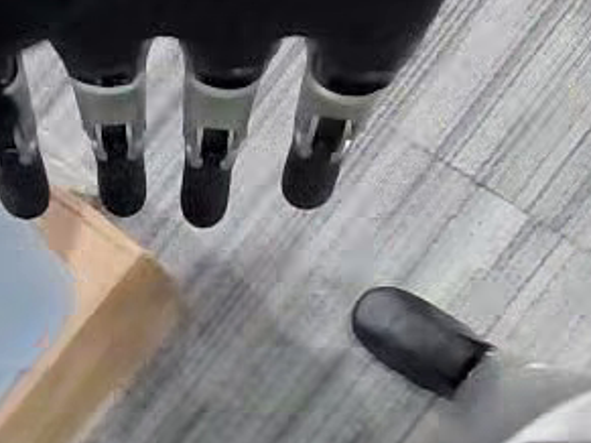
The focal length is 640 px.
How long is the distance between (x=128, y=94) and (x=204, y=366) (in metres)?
0.467

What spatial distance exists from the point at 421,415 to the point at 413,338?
70mm

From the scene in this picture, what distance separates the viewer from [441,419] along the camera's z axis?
561 mm

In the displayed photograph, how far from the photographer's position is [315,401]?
1.897 feet

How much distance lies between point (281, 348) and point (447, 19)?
330 mm

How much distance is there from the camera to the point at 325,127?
17.6 centimetres

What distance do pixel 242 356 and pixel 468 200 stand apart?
238mm

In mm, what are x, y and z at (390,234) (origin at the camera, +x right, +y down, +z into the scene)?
(80, 13, 607)

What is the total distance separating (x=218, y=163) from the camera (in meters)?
0.181

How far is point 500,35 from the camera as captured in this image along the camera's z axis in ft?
2.097

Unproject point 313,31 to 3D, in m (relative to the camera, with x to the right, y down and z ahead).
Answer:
(0.002, -0.029, 0.106)

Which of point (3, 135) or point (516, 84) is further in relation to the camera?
point (516, 84)

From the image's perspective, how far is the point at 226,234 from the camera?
61.0cm

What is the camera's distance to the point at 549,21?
0.641m

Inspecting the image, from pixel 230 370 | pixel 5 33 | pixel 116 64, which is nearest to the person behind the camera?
pixel 5 33

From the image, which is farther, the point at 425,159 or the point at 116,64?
the point at 425,159

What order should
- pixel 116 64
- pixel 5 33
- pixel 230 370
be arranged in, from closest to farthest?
pixel 5 33 → pixel 116 64 → pixel 230 370

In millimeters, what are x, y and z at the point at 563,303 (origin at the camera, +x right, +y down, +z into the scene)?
(215, 71, 597)

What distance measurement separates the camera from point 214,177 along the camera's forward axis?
0.602 ft

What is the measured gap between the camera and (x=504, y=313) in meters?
0.593

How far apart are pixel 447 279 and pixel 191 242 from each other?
8.94 inches

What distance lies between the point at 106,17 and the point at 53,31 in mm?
14
